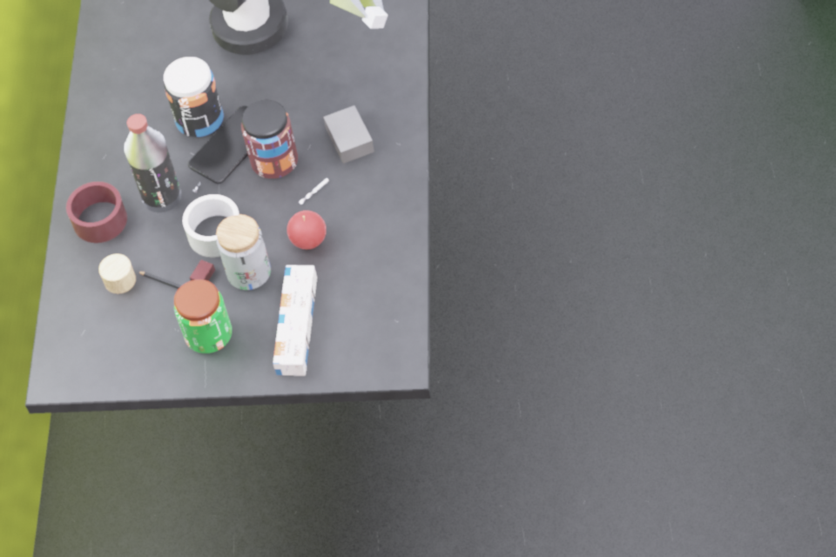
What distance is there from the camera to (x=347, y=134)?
3030 mm

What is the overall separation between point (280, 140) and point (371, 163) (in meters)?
0.170

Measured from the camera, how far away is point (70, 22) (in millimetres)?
3959

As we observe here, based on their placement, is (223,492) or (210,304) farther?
(223,492)

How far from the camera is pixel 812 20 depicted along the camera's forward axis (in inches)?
160.30

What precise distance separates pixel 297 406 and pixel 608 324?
0.654 meters

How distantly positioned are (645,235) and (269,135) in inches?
44.41

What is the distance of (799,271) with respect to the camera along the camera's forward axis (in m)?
3.710

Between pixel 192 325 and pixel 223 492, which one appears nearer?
pixel 192 325

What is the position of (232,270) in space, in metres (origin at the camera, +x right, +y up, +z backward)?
(-0.294, 0.013, -2.863)

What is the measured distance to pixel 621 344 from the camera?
3.649 m

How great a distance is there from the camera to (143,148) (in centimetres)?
288.1

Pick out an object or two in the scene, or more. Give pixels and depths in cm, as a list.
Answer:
- cylinder (117, 273): 290.0 cm

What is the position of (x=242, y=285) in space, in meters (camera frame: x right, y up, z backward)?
(-0.282, -0.010, -2.894)

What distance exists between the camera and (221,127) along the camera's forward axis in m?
3.089

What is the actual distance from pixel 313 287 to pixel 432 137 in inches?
45.49

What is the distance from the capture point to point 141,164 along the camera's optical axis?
290.0cm
